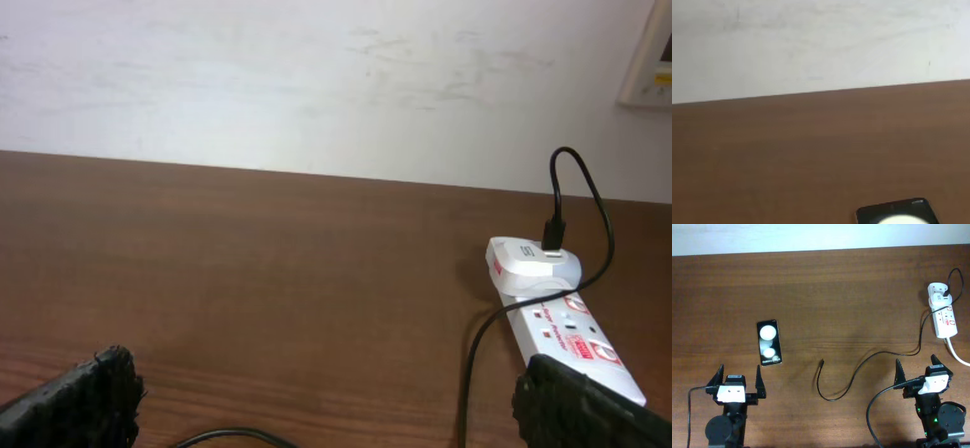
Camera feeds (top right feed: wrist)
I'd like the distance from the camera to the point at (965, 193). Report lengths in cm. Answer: 35.2 cm
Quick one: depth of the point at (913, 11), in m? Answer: 0.565 m
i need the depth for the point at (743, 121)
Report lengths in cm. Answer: 56.0 cm
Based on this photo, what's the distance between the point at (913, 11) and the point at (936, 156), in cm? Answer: 25.1 cm
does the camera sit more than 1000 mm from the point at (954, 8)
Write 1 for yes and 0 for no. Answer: 0
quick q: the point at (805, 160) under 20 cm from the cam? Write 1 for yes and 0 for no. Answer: 0
